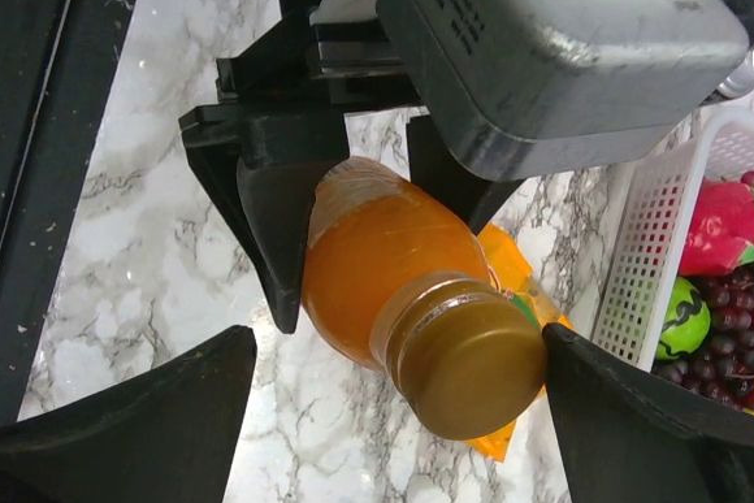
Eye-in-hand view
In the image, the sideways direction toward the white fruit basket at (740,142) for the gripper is right.
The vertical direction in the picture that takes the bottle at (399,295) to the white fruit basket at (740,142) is up.
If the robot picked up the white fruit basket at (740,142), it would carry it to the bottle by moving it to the left in the frame.
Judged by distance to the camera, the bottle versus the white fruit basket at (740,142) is closer.
